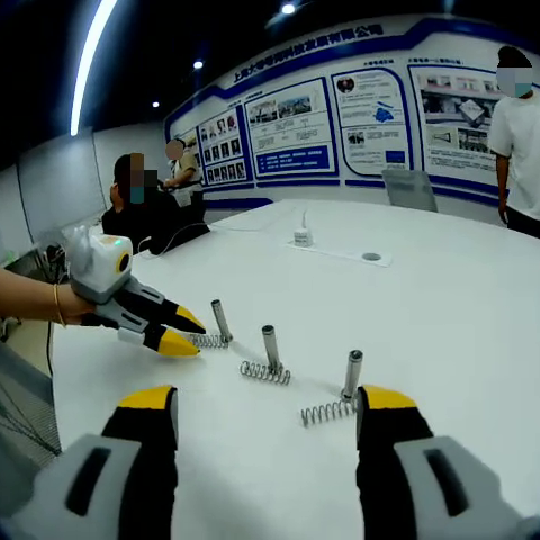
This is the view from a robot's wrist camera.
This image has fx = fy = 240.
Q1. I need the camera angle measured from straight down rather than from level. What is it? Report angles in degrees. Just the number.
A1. 65

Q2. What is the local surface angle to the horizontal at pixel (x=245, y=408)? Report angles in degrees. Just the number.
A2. 0

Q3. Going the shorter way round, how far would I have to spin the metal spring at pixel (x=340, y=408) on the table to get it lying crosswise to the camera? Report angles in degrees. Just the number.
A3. 5

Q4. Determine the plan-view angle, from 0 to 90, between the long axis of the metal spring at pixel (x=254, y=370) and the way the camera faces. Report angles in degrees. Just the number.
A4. 64

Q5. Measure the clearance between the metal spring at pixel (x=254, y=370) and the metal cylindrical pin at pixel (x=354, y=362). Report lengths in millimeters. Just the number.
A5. 56

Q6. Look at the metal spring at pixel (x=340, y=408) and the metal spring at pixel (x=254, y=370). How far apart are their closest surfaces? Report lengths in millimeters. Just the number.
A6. 42

